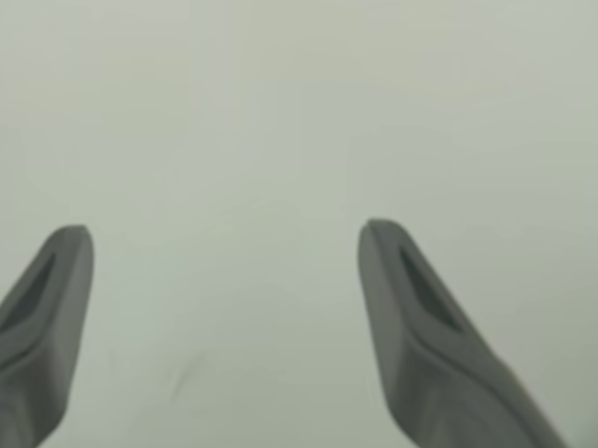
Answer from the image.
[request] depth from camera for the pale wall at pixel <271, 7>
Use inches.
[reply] 11.5 in.
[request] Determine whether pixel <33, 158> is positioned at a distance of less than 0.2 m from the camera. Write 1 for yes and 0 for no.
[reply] 0
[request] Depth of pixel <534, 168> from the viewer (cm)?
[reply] 31.4 cm.
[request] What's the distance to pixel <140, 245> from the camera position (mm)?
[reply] 371 mm.
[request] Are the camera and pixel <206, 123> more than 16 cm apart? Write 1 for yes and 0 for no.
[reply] 1
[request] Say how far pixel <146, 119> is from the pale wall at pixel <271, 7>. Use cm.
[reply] 8.4 cm.
